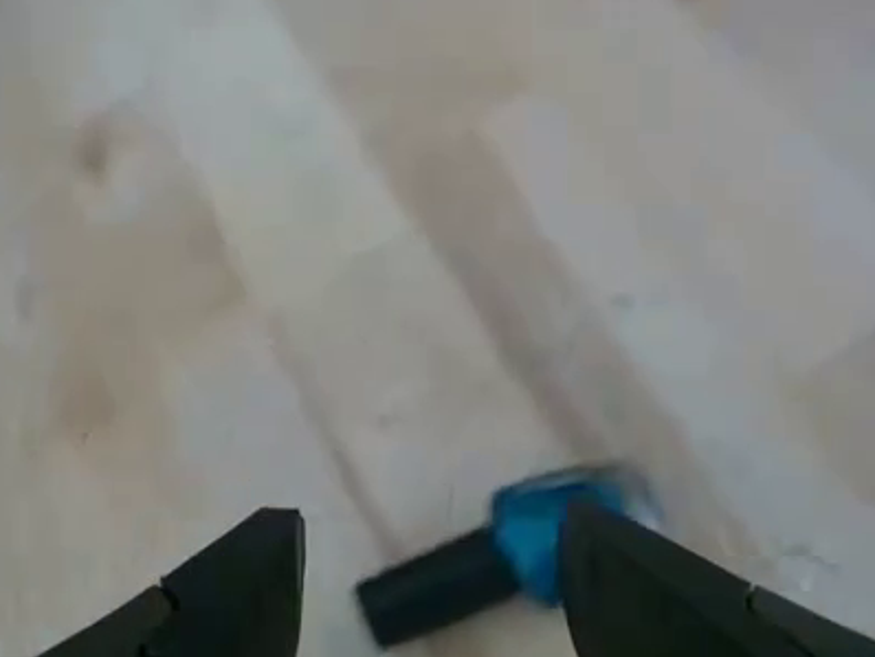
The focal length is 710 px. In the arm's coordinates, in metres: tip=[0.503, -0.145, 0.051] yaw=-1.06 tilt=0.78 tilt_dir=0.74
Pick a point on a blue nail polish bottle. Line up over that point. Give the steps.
Blue nail polish bottle: pixel (537, 539)
Going straight down, the gripper lands at: (455, 566)
Gap right in the picture ≈ 0.017 m
Gap up in the picture ≈ 0.004 m
Picture right, in the arm's axes = (cos(yaw), sin(yaw)) = (cos(-1.06), sin(-1.06)) = (0.489, -0.872)
Picture up, in the arm's axes = (-sin(yaw), cos(yaw)) = (0.872, 0.489)
Move = gap right × picture right + gap up × picture up = 0.017 × (0.489, -0.872) + 0.004 × (0.872, 0.489) = (0.012, -0.013) m
New position = tip + move = (0.503, -0.145) + (0.012, -0.013) = (0.515, -0.158) m
Length of the move = √(0.012² + (-0.013)²) = 0.018 m
Lined up before moving (within 0.02 m)? 0.018 < 0.02, so yes
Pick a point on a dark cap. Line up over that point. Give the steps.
Dark cap: pixel (421, 596)
Going straight down, the gripper lands at: (455, 566)
Gap right in the picture ≈ -0.007 m
Gap up in the picture ≈ -0.006 m
Picture right, in the arm's axes = (cos(yaw), sin(yaw)) = (cos(-1.06), sin(-1.06)) = (0.489, -0.872)
Picture up, in the arm's axes = (-sin(yaw), cos(yaw)) = (0.872, 0.489)
Move = gap right × picture right + gap up × picture up = -0.007 × (0.489, -0.872) + (-0.006) × (0.872, 0.489) = (-0.009, 0.003) m
New position = tip + move = (0.503, -0.145) + (-0.009, 0.003) = (0.494, -0.142) m
Length of the move = √((-0.009)² + 0.003²) = 0.009 m
Lined up before moving (within 0.02 m)? 0.009 < 0.02, so yes
